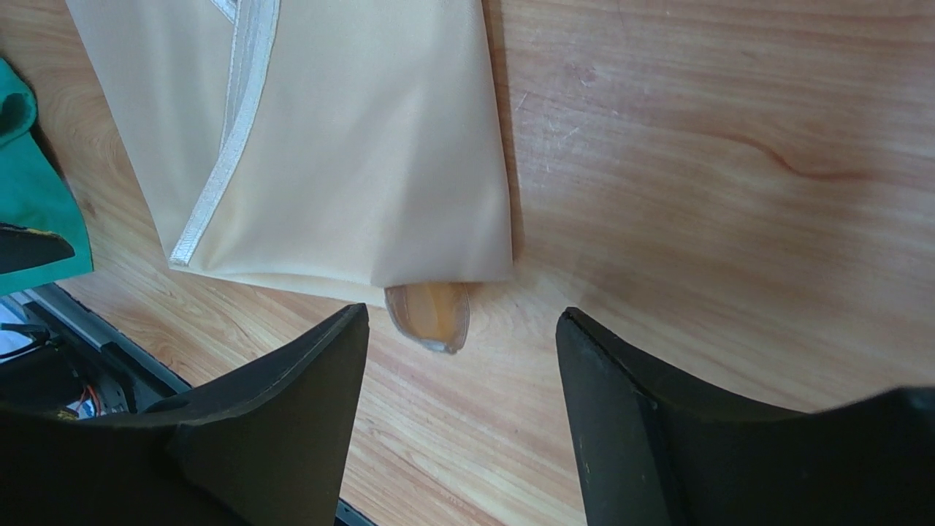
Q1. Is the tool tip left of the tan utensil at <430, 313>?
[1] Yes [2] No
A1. [2]

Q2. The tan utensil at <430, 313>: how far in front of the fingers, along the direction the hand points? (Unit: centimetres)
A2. 0.8 cm

